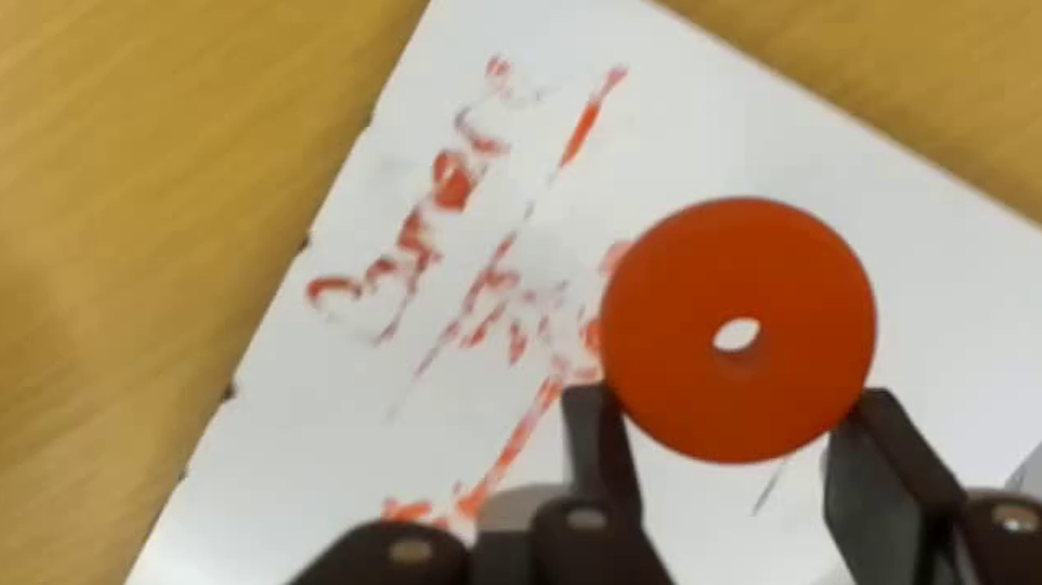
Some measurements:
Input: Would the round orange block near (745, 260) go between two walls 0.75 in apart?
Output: No
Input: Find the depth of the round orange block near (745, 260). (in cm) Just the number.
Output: 16
